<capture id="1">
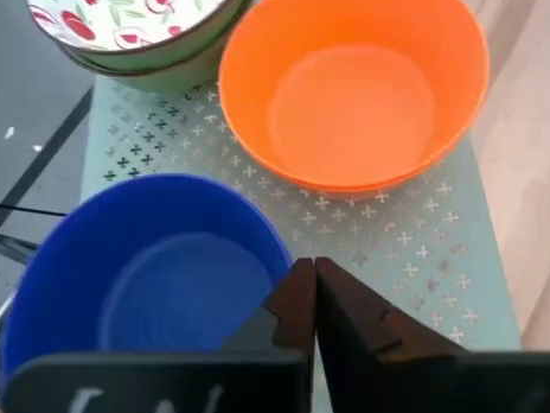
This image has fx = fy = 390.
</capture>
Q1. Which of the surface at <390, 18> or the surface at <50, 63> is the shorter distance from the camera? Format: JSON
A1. {"value": "surface at <390, 18>"}

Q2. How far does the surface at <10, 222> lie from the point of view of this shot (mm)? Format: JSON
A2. {"value_mm": 1387}

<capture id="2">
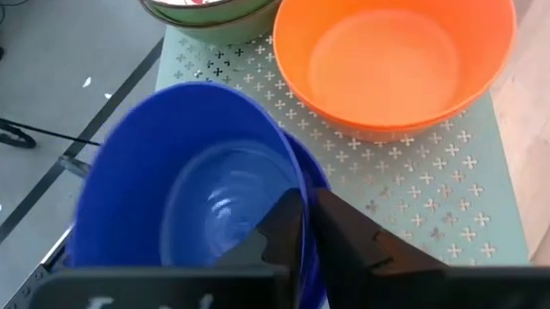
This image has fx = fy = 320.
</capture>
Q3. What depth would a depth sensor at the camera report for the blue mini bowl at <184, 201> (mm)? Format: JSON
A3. {"value_mm": 158}

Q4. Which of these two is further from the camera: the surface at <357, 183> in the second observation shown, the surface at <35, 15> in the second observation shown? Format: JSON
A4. {"value": "surface at <35, 15> in the second observation shown"}

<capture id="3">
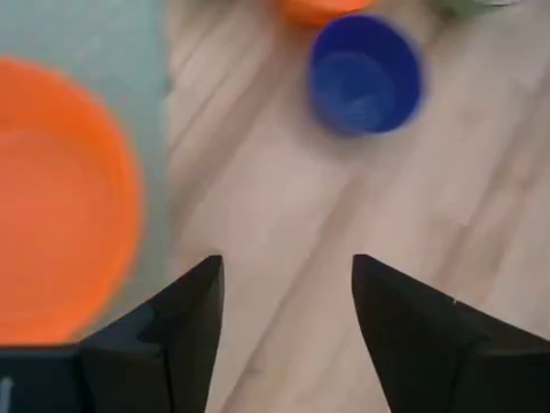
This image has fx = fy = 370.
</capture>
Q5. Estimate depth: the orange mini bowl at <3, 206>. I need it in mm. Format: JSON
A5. {"value_mm": 169}

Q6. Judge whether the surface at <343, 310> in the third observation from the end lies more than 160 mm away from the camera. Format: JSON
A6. {"value": false}

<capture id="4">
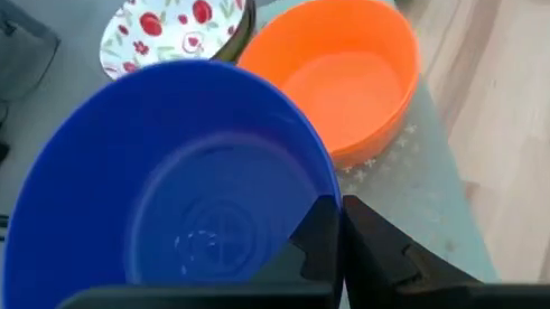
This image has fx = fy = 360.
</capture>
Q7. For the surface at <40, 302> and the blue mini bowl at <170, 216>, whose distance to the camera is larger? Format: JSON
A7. {"value": "blue mini bowl at <170, 216>"}

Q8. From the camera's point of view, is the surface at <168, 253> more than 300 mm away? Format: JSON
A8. {"value": false}

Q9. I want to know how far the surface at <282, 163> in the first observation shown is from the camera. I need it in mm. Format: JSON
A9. {"value_mm": 216}

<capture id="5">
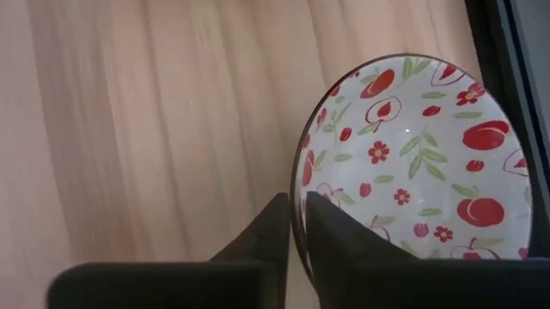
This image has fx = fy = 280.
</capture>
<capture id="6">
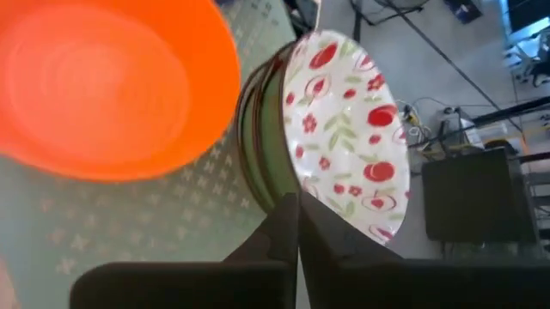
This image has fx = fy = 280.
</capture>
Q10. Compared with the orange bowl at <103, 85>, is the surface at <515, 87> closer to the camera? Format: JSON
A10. {"value": false}

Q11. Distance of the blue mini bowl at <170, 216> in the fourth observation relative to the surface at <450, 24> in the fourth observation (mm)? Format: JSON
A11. {"value_mm": 433}

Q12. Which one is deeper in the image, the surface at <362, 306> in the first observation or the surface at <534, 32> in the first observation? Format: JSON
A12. {"value": "surface at <534, 32> in the first observation"}

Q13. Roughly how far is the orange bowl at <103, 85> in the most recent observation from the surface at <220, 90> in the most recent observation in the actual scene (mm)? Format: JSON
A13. {"value_mm": 62}

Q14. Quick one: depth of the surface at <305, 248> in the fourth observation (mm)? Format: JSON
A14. {"value_mm": 72}

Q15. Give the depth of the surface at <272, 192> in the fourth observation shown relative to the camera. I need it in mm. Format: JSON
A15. {"value_mm": 145}

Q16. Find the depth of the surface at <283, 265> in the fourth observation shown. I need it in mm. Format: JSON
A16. {"value_mm": 65}

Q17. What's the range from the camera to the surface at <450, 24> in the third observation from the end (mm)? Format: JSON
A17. {"value_mm": 439}

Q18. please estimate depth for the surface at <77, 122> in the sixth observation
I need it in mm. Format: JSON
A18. {"value_mm": 134}

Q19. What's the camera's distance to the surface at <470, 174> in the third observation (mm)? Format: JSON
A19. {"value_mm": 407}

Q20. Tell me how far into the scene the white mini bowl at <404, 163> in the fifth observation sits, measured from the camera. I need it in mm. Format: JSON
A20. {"value_mm": 153}

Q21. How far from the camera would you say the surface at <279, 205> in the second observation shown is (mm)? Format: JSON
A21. {"value_mm": 91}

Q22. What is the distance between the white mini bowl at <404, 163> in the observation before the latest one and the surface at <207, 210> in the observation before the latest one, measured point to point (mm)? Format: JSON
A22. {"value_mm": 109}

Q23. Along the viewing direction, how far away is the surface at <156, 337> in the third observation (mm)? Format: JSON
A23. {"value_mm": 61}

